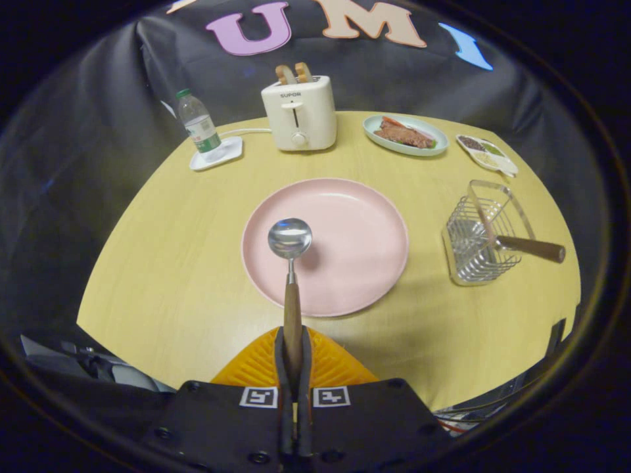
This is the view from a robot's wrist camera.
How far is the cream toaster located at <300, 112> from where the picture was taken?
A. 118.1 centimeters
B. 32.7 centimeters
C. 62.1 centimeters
B.
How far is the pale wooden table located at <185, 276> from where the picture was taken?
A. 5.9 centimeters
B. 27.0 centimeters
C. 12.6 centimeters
B.
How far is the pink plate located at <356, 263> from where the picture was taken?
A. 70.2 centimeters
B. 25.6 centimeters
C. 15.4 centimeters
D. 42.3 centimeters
B.
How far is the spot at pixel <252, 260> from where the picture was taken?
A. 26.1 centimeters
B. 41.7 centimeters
A.
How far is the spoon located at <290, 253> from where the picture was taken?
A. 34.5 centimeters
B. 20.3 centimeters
B.
